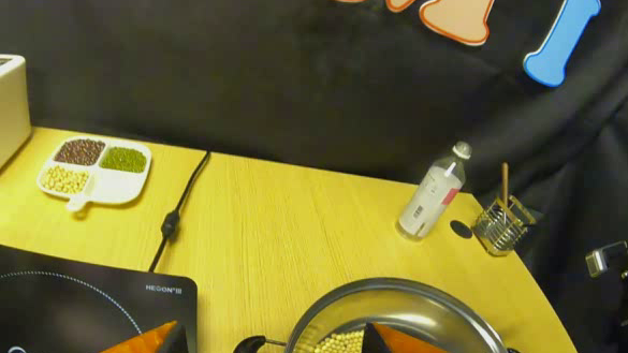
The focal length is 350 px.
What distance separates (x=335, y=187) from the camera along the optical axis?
2.085 ft

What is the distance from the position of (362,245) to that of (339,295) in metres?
0.225

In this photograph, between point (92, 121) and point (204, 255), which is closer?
point (204, 255)

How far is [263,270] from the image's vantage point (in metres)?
0.399

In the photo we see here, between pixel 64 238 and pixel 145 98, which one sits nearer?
pixel 64 238

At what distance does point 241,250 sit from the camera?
0.416 m

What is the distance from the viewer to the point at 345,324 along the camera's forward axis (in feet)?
1.050

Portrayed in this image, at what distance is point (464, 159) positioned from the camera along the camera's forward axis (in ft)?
1.635

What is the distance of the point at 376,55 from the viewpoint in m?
0.529

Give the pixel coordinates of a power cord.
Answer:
(173,216)

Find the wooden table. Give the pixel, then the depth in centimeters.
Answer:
(275, 233), 46.9 centimeters

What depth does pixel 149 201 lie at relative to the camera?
0.433 m

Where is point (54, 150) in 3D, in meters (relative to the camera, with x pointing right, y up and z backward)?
(-0.399, 0.049, -0.420)

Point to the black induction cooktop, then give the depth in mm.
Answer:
[49,319], 193 mm

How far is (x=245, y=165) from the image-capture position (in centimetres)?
59.8

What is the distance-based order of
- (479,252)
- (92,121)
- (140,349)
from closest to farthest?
(140,349), (92,121), (479,252)

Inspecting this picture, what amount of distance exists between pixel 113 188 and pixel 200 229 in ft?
0.455

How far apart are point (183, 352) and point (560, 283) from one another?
3.692 ft

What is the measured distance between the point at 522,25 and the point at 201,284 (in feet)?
2.374

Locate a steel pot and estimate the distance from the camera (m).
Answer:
[419,307], 0.338 m

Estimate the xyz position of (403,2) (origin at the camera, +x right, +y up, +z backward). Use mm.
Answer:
(148, 310, -467)
